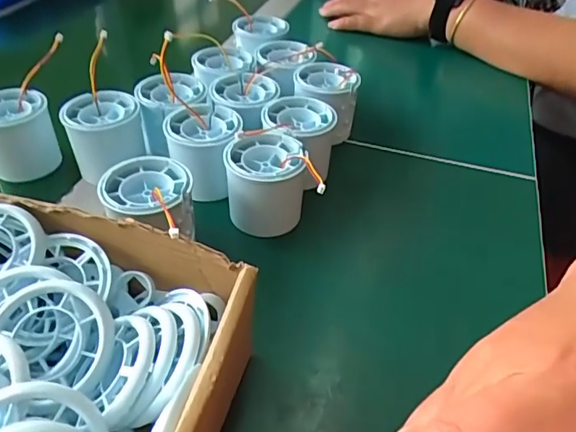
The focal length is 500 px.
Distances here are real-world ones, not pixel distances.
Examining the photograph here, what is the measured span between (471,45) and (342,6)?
0.174 meters

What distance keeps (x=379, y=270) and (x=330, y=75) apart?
0.176 metres

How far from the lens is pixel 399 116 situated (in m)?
0.679

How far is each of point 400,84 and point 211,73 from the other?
31.3 cm

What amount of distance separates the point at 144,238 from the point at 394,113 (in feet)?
1.640

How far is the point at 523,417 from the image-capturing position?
14.4 cm

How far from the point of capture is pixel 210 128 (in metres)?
0.363

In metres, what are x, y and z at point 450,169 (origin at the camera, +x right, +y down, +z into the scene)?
(0.136, -0.039, 0.420)

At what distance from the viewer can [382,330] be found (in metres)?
0.446

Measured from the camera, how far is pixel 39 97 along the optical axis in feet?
1.250

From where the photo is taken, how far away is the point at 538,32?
557 mm

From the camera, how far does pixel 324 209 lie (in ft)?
1.401

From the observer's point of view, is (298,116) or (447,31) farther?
(447,31)

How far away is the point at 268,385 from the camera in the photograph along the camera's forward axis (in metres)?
0.258

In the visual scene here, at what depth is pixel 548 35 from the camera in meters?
0.569

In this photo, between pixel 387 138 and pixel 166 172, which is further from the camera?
pixel 387 138

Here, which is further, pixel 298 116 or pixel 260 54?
pixel 260 54

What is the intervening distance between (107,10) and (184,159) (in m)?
0.584

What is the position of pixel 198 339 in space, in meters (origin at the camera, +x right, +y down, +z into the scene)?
(-0.039, 0.054, 0.217)

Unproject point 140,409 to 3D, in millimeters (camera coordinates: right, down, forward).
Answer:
(-61, 80, 205)

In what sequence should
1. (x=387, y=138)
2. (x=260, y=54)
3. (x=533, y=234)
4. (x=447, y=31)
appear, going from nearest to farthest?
(x=533, y=234)
(x=260, y=54)
(x=447, y=31)
(x=387, y=138)

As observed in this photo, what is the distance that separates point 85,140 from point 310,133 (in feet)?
0.540

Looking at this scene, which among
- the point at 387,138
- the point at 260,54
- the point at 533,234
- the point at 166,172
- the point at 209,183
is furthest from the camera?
the point at 387,138
